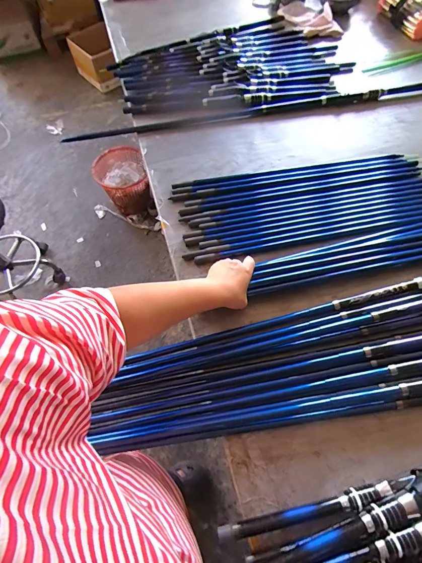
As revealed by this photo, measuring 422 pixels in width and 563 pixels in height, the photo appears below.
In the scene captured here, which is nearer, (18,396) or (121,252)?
(18,396)

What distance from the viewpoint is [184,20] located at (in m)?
1.022

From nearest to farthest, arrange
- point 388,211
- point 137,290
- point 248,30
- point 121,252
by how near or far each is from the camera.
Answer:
point 137,290 < point 388,211 < point 248,30 < point 121,252

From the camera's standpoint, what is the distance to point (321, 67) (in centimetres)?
91.2

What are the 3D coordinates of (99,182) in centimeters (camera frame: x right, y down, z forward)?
(-50.5, -45.0, 141.8)

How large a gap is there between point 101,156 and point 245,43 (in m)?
0.796

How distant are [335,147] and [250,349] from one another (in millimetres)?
580

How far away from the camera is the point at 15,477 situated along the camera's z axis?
179mm

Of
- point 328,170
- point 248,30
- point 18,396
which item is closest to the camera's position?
point 18,396

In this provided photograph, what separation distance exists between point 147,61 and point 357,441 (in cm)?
107.0

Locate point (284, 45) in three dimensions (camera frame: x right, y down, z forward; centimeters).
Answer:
(23.0, -74.0, 97.8)

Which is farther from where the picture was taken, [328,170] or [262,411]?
[328,170]

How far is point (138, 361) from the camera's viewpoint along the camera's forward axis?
54.0cm

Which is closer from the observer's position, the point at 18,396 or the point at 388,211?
the point at 18,396

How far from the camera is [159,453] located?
3.837 ft

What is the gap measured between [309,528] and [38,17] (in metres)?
2.721

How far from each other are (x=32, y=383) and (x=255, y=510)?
38.5 centimetres

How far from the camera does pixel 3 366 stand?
0.677ft

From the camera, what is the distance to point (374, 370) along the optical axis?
1.674ft

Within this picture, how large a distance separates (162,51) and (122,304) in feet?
2.998

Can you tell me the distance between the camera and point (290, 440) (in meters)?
0.485

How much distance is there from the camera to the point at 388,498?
42.1cm

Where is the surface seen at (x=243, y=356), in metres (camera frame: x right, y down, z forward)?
(0.057, 0.129, 0.538)
